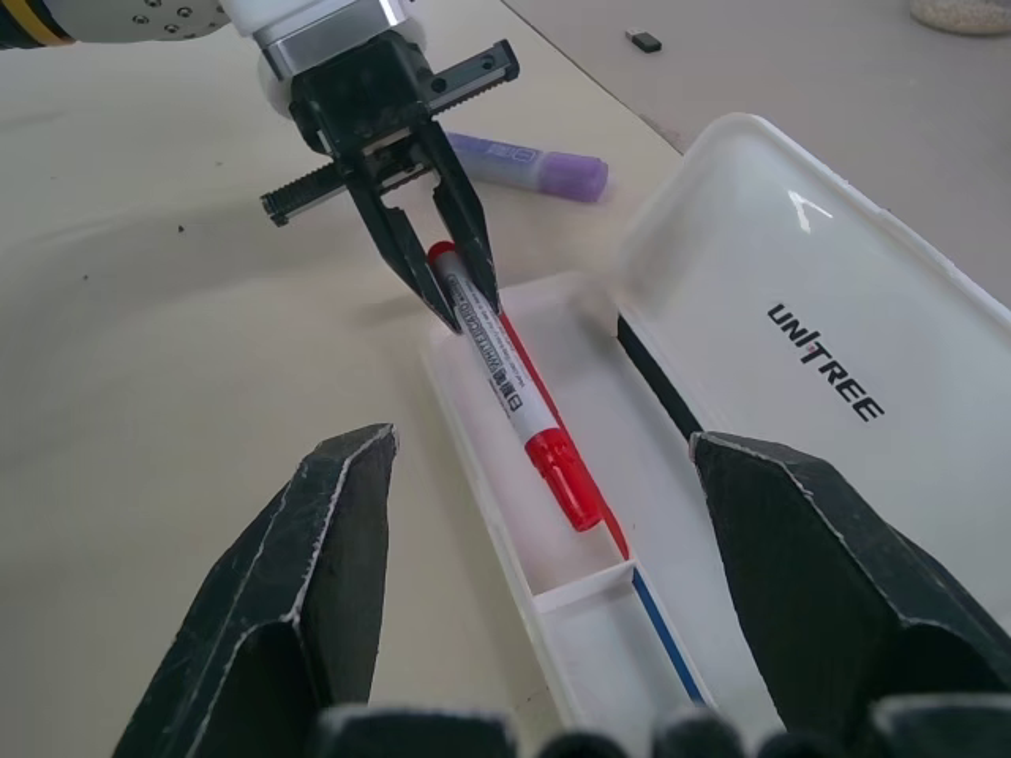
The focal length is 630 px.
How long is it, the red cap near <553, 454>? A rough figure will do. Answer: roughly 0.03 m
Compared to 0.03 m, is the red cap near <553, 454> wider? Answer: no
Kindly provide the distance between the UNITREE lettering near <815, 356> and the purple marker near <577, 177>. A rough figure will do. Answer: roughly 0.17 m
